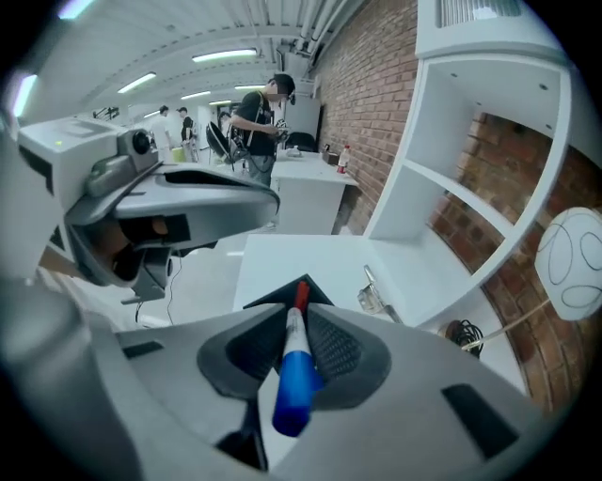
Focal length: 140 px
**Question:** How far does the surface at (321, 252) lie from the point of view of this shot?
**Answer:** 37.1 cm

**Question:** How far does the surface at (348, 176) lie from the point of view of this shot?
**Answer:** 101.0 cm

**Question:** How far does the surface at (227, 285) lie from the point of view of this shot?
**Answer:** 104.6 cm

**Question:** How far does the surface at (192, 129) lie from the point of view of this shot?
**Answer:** 235.8 cm

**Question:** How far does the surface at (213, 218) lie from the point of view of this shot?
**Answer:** 7.6 cm

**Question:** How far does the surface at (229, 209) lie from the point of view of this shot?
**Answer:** 7.9 cm

